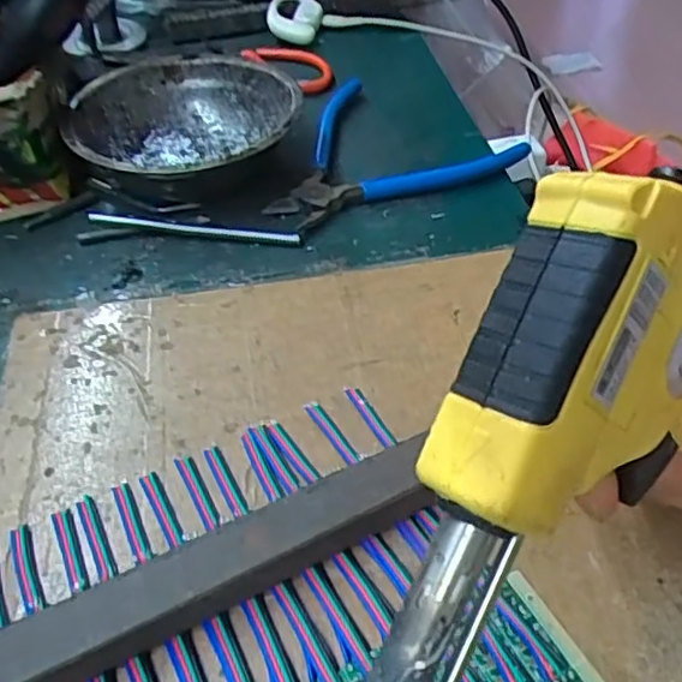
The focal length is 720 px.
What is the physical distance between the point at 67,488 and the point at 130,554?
0.128 feet

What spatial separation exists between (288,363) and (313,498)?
82 millimetres

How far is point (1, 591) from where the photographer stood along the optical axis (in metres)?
0.23

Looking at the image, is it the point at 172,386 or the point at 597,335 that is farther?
the point at 172,386

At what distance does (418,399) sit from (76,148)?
0.721ft

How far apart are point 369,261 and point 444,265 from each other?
0.124 feet

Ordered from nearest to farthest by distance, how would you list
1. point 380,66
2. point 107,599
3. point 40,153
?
point 107,599, point 40,153, point 380,66

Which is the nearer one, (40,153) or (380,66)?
(40,153)

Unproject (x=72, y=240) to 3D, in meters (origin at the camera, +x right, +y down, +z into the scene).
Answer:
(-0.139, -0.052, 0.372)

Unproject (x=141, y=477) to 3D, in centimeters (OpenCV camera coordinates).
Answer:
(-7.4, 5.1, 26.7)

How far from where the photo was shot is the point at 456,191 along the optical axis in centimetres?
39.4

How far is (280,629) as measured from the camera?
22.7 cm

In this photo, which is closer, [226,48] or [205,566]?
[205,566]

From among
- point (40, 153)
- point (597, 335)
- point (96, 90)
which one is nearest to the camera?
point (597, 335)

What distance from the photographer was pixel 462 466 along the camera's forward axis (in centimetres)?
15.4

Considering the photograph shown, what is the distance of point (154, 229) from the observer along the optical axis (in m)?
0.37

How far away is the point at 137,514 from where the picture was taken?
0.26 m

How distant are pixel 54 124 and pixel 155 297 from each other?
0.370 feet

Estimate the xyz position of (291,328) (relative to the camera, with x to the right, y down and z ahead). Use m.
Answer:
(-0.022, -0.006, 0.321)

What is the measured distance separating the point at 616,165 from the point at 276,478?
2.573ft

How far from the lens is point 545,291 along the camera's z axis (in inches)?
6.12

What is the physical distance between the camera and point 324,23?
21.24 inches

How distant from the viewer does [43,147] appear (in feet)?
1.21
